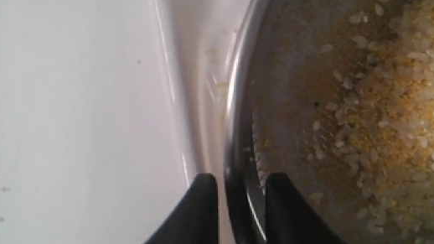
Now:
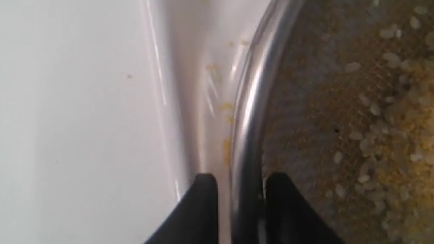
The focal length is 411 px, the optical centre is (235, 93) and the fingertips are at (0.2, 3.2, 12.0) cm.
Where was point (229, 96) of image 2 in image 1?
[225, 75]
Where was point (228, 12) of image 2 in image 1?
[221, 4]
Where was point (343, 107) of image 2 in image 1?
[321, 83]
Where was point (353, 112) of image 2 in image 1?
[329, 87]
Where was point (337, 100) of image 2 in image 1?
[315, 77]
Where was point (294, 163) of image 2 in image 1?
[280, 131]
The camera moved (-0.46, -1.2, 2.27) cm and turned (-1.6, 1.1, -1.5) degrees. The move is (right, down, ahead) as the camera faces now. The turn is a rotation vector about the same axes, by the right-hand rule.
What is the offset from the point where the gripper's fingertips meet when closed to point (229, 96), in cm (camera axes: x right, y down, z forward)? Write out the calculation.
In image 1: (225, 75)
Lens distortion: small
Without the rotation = (225, 75) rotated by (1.6, -1.1, 1.5) degrees = (218, 63)
Parallax in y = 63 - 96 = -33 px
Pixels from centre = 63 - 93 = -30 px
Depth = (focal length * move down - pixels from centre * move ahead) / parallax = (411 * (-1.2) - (-30) * 2.27) / (-33) = (-493.2 - (-68.1)) / (-33) = -425.1 / (-33) = 12.9 cm
Right of the camera = (x - centre x) * depth / focal length = (229 - 235) * 12.9 / 411 = -0.2 cm
Down from the camera = (y - centre y) * depth / focal length = (96 - 93) * 12.9 / 411 = 0.1 cm
Offset = (right, down, depth) - fingertips = (-0.2, 0.1, 12.9) - (0.2, 3.2, 12.0) = (-0.4, -3.1, 0.9) cm
Would closing now pinch that exact spot? no
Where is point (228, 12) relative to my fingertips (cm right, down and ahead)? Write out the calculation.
In image 1: (221, 4)
Lens distortion: small
Without the rotation = (221, 4) rotated by (1.6, -1.1, 1.5) degrees = (215, -9)
Parallax in y = -9 - 12 = -21 px
Pixels from centre = -9 - 93 = -102 px
Depth = (focal length * move down - pixels from centre * move ahead) / parallax = (411 * (-1.2) - (-102) * 2.27) / (-21) = (-493.2 - (-231.54)) / (-21) = -261.66 / (-21) = 12.5 cm
Right of the camera = (x - centre x) * depth / focal length = (228 - 235) * 12.5 / 411 = -0.2 cm
Down from the camera = (y - centre y) * depth / focal length = (12 - 93) * 12.5 / 411 = -2.5 cm
Offset = (right, down, depth) - fingertips = (-0.2, -2.5, 12.5) - (0.2, 3.2, 12.0) = (-0.4, -5.7, 0.5) cm
Would closing now pinch that exact spot? no
